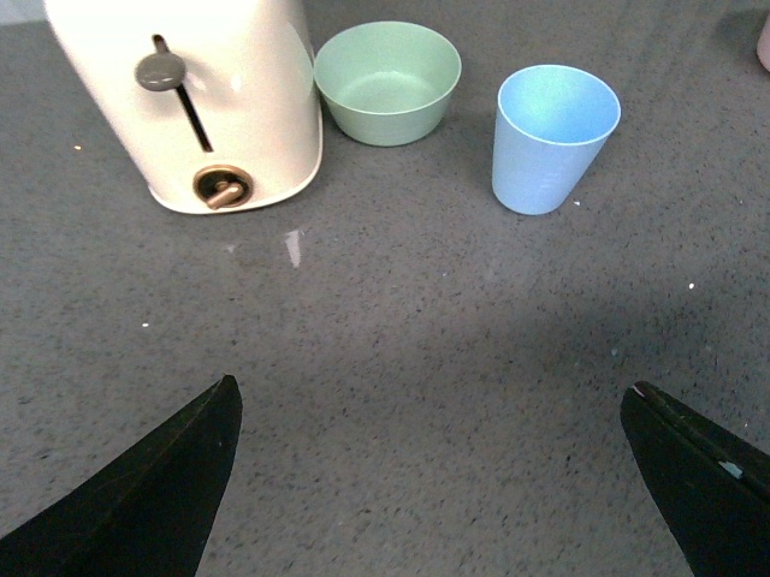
With the camera at the origin and axes x right, y down, z forward, what are the coordinates of the cup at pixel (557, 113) in millimeters?
[126, -133, 348]

